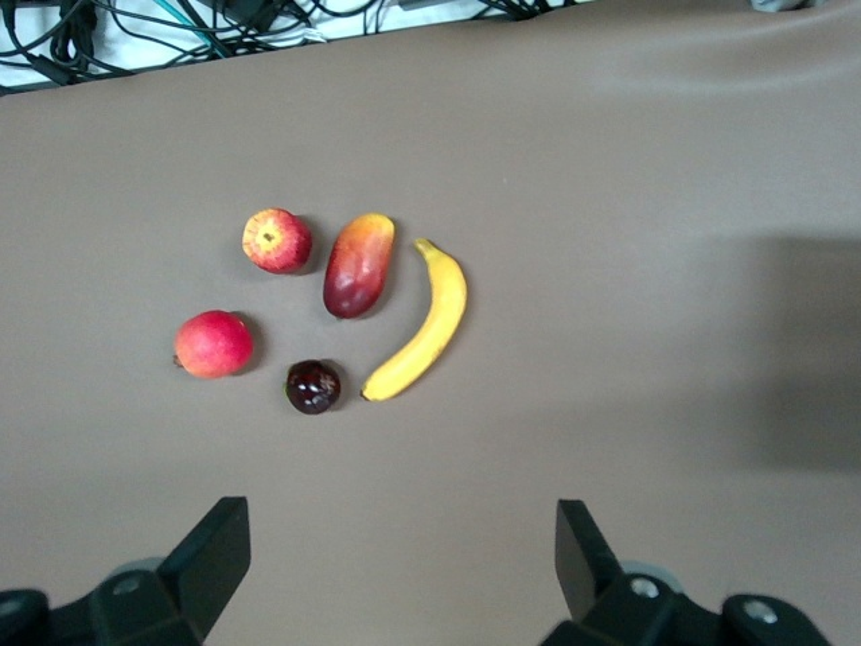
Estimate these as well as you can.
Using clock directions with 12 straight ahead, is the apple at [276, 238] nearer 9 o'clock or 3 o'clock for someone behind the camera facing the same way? 9 o'clock
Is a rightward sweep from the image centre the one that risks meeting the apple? no
